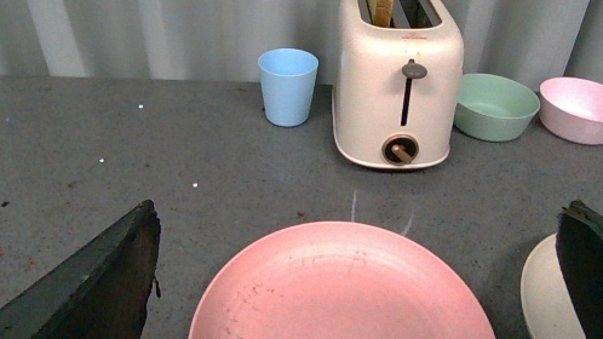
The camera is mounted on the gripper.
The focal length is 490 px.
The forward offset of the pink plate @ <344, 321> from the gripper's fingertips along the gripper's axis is 18.4 cm.
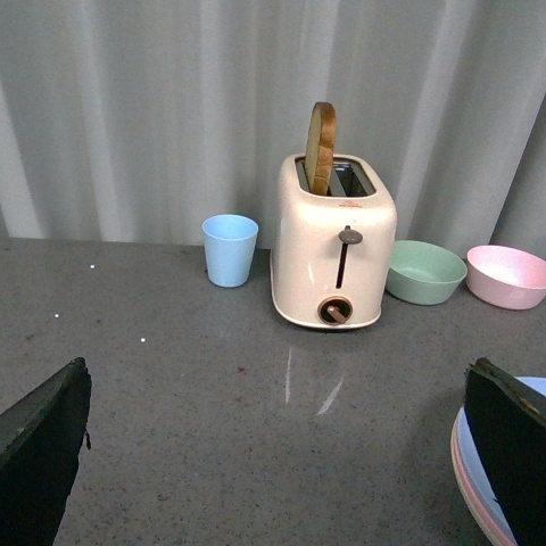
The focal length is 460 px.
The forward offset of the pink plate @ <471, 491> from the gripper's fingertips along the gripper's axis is 14.4 cm.
